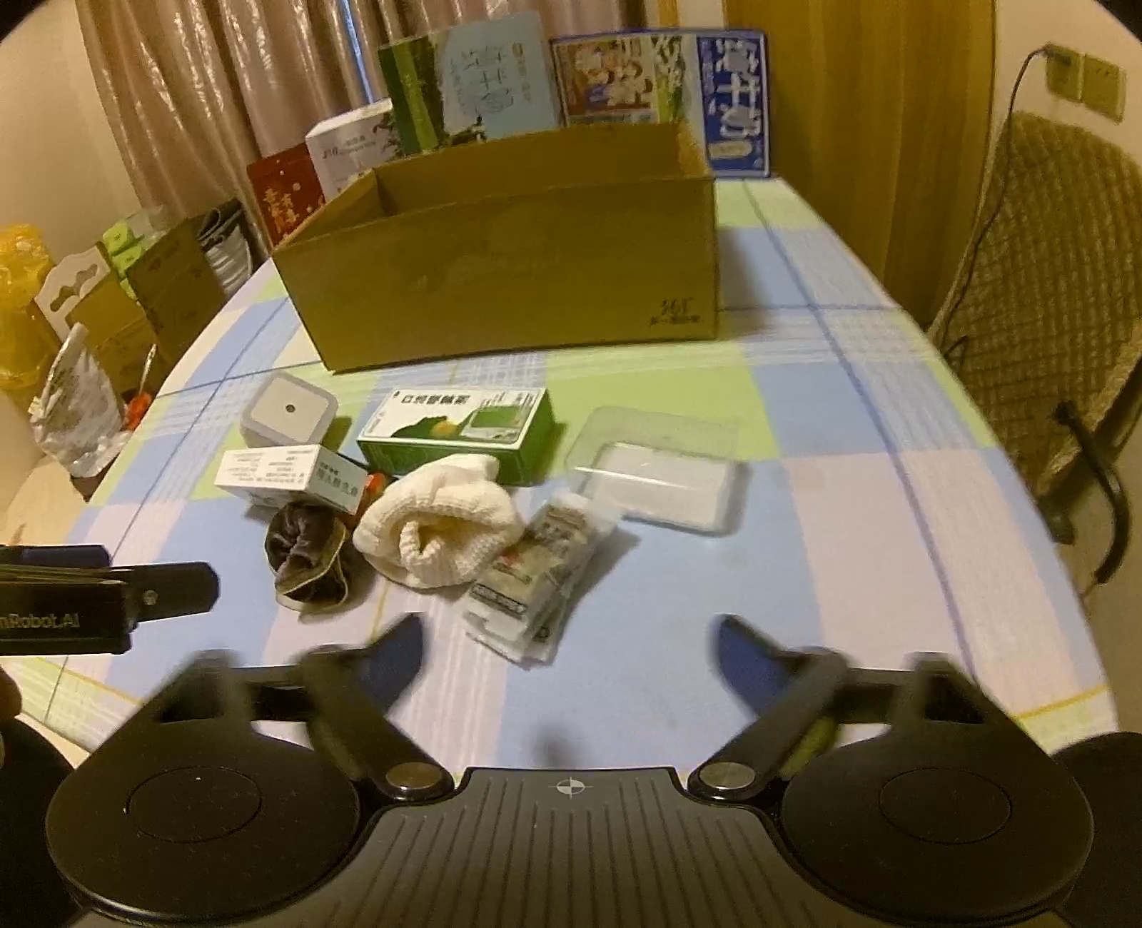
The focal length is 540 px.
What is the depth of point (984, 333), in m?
0.662
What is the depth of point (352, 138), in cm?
55.1
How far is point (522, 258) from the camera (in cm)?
34.3
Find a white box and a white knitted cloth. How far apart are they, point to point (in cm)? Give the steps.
White box: at (275, 478), depth ≈ 27.0 cm
White knitted cloth: at (442, 523), depth ≈ 25.2 cm
Gap across the image ≈ 10.7 cm
Depth gap = 27.0 - 25.2 = 1.8 cm
Distance = √(gap across the image² + depth gap²) = √(10.7² + 1.8²) = 10.9 cm
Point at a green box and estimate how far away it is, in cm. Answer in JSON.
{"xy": [418, 427], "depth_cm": 31.9}
